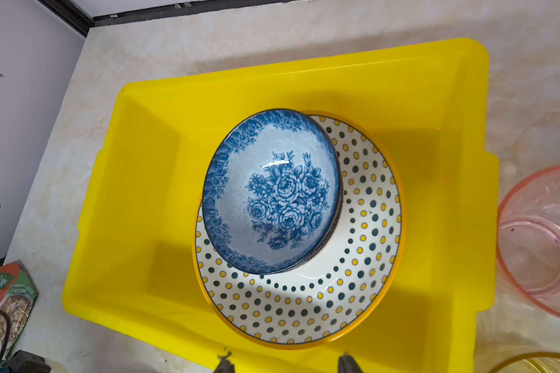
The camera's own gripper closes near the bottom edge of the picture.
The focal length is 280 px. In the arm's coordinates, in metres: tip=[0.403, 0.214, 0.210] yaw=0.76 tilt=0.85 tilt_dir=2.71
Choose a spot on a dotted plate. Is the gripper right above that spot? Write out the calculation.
Dotted plate: pixel (294, 306)
Going straight down, the gripper lands at: (348, 335)
Offset right in the image: about -0.052 m
Offset up in the image: about 0.019 m
Image right, in the arm's axes = (cos(yaw), sin(yaw)) = (cos(0.76), sin(0.76)) = (0.725, 0.689)
Image up, in the arm's axes = (-sin(yaw), cos(yaw)) = (-0.689, 0.725)
Move = offset right * image right + offset up * image up = -0.052 * (0.725, 0.689) + 0.019 * (-0.689, 0.725) = (-0.051, -0.022) m
Goal = tip + move = (0.403, 0.214) + (-0.051, -0.022) = (0.352, 0.192) m
Distance to move = sqrt((-0.051)^2 + (-0.022)^2) = 0.056 m
Lined up (within 0.02 m)? 0.056 >= 0.02, so no
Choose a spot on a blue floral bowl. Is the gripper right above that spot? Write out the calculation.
Blue floral bowl: pixel (272, 191)
Going straight down, the gripper lands at: (348, 335)
Offset right in the image: about -0.059 m
Offset up in the image: about 0.114 m
Image right, in the arm's axes = (cos(yaw), sin(yaw)) = (cos(0.76), sin(0.76)) = (0.725, 0.689)
Image up, in the arm's axes = (-sin(yaw), cos(yaw)) = (-0.689, 0.725)
Move = offset right * image right + offset up * image up = -0.059 * (0.725, 0.689) + 0.114 * (-0.689, 0.725) = (-0.121, 0.042) m
Goal = tip + move = (0.403, 0.214) + (-0.121, 0.042) = (0.282, 0.256) m
Distance to move = sqrt((-0.121)^2 + 0.042^2) = 0.128 m
Lined up (within 0.02 m)? 0.128 >= 0.02, so no
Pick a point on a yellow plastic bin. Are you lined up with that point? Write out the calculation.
Yellow plastic bin: pixel (410, 94)
Going straight down, the gripper lands at: (348, 335)
Offset right in the image: about 0.065 m
Offset up in the image: about 0.179 m
Image right, in the arm's axes = (cos(yaw), sin(yaw)) = (cos(0.76), sin(0.76)) = (0.725, 0.689)
Image up, in the arm's axes = (-sin(yaw), cos(yaw)) = (-0.689, 0.725)
Move = offset right * image right + offset up * image up = 0.065 * (0.725, 0.689) + 0.179 * (-0.689, 0.725) = (-0.076, 0.175) m
Goal = tip + move = (0.403, 0.214) + (-0.076, 0.175) = (0.327, 0.389) m
Distance to move = sqrt((-0.076)^2 + 0.175^2) = 0.191 m
Lined up (within 0.02 m)? 0.191 >= 0.02, so no
